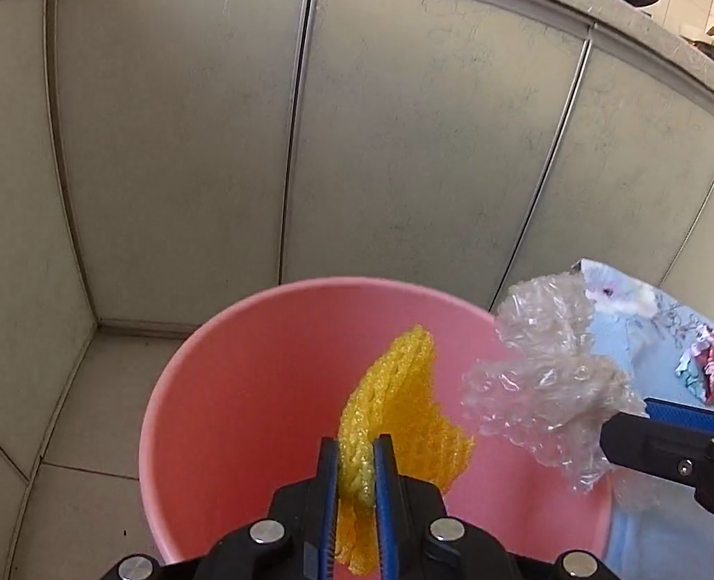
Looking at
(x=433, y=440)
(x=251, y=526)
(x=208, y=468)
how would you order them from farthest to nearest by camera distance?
(x=208, y=468)
(x=433, y=440)
(x=251, y=526)

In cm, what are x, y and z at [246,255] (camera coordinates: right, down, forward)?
(-18.5, -6.0, 70.0)

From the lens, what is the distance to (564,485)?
0.627 feet

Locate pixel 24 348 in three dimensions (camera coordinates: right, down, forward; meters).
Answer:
(-0.497, 0.070, 0.493)

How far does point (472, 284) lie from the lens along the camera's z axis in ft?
2.50

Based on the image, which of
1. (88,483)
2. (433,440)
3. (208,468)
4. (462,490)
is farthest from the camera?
(88,483)

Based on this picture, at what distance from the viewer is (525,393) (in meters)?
0.14

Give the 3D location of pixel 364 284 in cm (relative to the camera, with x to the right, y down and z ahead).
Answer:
(0.5, -0.3, 26.3)

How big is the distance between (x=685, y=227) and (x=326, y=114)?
0.73 metres

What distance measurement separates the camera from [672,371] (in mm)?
269

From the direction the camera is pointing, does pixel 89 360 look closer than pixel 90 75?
No

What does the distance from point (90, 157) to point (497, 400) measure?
26.52 inches

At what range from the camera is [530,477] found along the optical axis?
224 mm

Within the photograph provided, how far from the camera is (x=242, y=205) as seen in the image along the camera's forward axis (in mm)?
643

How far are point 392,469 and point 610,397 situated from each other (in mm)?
88

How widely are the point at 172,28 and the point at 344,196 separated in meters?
0.36

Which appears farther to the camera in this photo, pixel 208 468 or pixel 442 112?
pixel 442 112

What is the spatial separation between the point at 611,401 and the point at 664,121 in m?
0.70

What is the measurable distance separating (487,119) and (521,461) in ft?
1.65

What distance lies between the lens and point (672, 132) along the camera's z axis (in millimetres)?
567

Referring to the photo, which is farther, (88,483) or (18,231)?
(88,483)

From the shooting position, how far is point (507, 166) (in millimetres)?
623

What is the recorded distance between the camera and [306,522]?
0.265ft
